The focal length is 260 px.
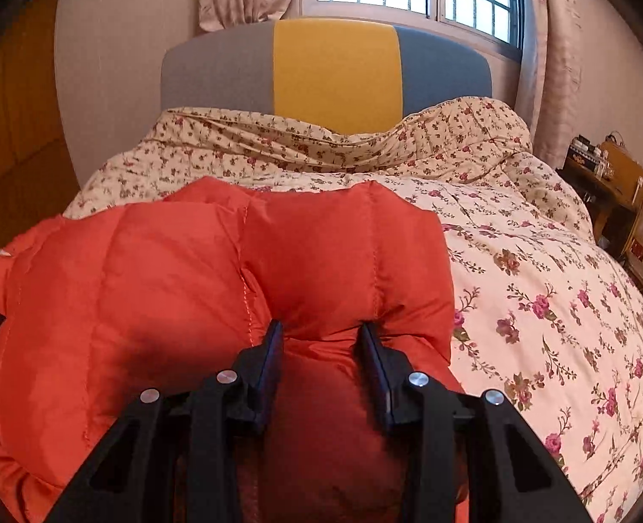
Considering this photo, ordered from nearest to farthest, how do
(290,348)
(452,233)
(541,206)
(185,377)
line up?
(185,377) → (290,348) → (452,233) → (541,206)

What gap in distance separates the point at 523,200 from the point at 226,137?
0.78 metres

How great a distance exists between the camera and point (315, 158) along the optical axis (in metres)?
0.68

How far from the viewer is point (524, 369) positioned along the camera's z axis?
0.12 m

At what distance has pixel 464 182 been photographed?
669mm

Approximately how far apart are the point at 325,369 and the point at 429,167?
76.0 cm

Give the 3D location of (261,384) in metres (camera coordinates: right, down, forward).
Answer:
(-0.019, 0.039, 0.075)

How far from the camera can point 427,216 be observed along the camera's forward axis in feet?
0.44

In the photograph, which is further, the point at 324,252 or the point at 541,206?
the point at 541,206

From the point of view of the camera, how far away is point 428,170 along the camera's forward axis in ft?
2.30

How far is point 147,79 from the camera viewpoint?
75.6 centimetres

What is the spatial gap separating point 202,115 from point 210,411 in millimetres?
790

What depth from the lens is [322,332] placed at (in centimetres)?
11.2

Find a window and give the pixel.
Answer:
(467, 2)

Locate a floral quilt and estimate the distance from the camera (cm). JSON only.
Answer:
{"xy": [531, 301], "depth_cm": 16.2}

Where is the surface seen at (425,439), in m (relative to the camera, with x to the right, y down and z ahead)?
(0.025, 0.043, 0.049)

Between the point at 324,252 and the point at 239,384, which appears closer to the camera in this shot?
the point at 239,384

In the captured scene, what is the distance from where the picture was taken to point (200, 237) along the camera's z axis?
0.12m

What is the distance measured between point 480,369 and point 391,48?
0.85m

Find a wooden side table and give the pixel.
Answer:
(604, 185)
